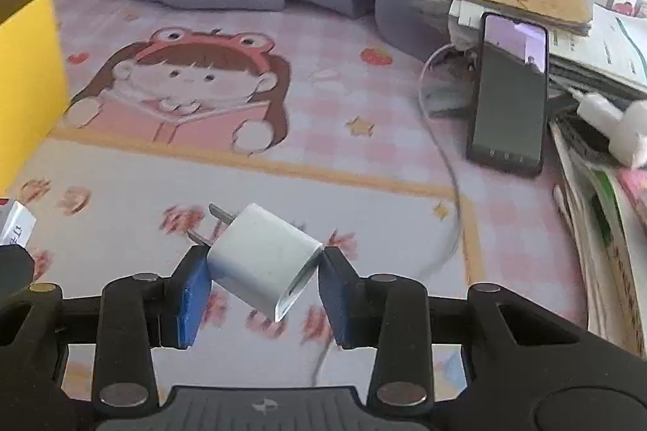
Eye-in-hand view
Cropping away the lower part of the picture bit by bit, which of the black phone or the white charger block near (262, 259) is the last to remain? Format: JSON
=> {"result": "the black phone"}
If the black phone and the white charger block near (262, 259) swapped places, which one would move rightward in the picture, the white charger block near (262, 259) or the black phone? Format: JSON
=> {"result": "the white charger block"}
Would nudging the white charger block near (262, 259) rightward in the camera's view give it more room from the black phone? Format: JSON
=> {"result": "no"}
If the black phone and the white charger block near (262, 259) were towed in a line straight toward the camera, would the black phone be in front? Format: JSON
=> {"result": "no"}
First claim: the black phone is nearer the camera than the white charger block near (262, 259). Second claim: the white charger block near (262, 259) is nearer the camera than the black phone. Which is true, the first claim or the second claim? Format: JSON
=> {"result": "the second claim"}
